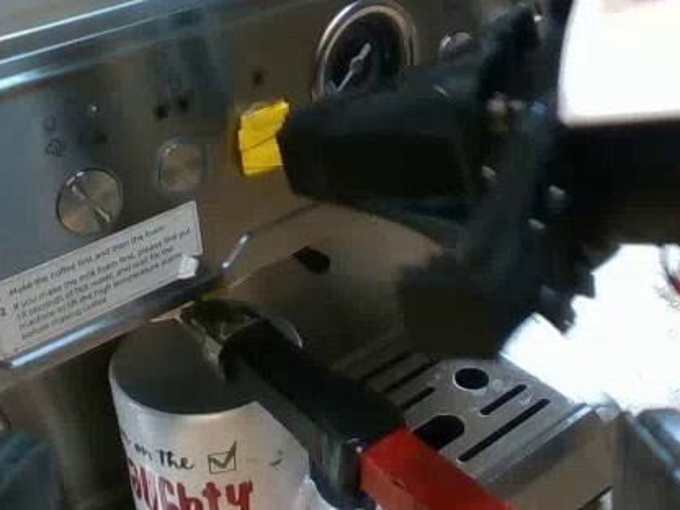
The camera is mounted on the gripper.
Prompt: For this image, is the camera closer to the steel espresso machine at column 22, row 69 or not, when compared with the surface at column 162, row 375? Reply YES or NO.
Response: YES

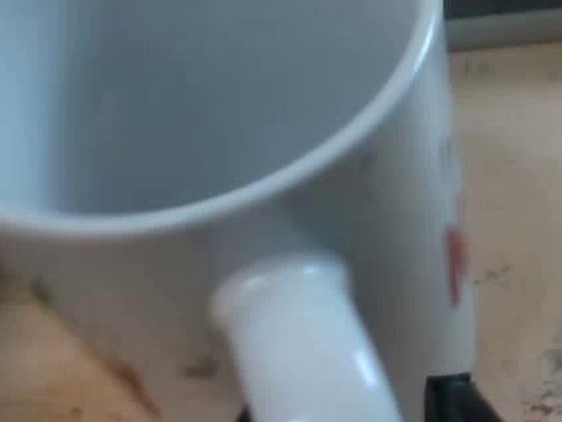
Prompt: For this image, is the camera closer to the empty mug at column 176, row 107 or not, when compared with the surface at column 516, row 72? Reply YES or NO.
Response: YES

